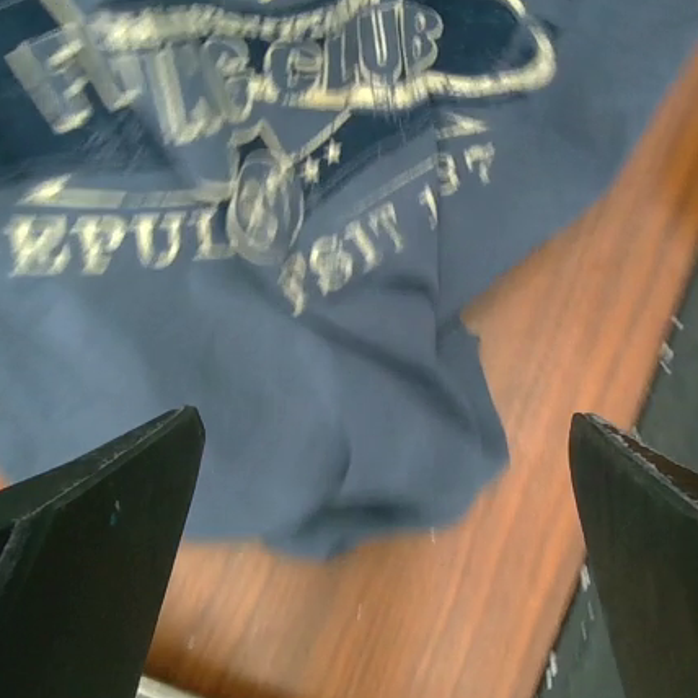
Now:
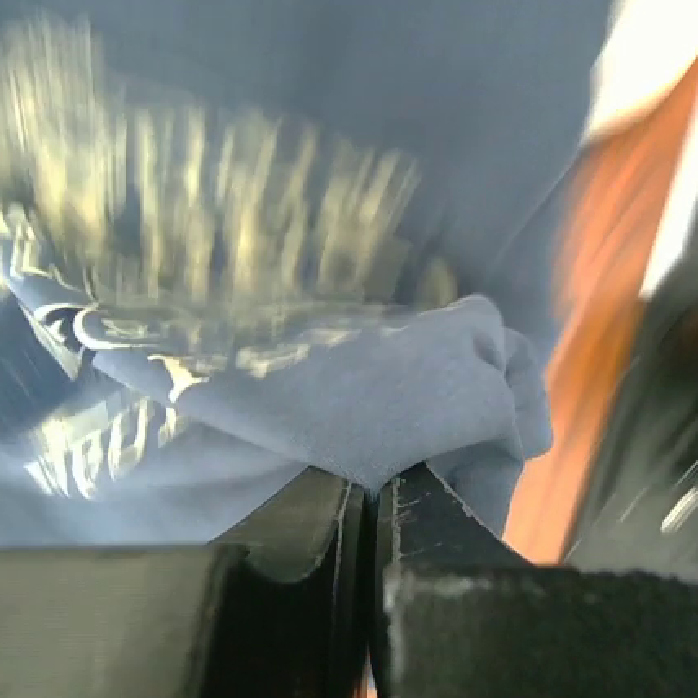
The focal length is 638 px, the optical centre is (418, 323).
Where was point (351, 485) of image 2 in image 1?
on the gripper
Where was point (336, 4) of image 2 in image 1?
out of view
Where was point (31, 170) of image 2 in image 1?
out of view
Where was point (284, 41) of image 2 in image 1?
out of view
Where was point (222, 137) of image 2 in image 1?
out of view
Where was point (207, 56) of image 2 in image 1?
out of view
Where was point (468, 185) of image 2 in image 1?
out of view
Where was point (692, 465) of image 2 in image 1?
out of view
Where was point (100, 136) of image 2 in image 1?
out of view
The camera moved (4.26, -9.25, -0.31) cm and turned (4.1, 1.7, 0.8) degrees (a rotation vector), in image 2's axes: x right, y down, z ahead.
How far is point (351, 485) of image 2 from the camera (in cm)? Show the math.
In image 1: it moves with the camera, so can't triangulate
Depth by eye ≈ 9.8 cm
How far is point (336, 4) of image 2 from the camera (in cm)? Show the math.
In image 1: out of view, so can't triangulate
Depth by eye ≈ 24.9 cm
